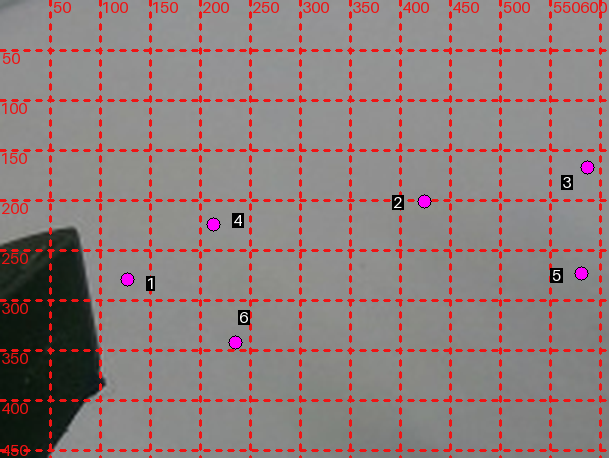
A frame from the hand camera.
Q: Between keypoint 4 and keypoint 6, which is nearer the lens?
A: keypoint 6
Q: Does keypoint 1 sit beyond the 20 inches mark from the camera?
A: no
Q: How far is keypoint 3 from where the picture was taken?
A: 8.3 inches
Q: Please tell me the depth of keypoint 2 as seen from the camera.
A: 8.2 inches
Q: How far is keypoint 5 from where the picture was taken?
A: 7.1 inches
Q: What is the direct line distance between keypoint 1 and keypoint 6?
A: 1.7 inches
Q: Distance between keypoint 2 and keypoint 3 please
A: 2.4 inches
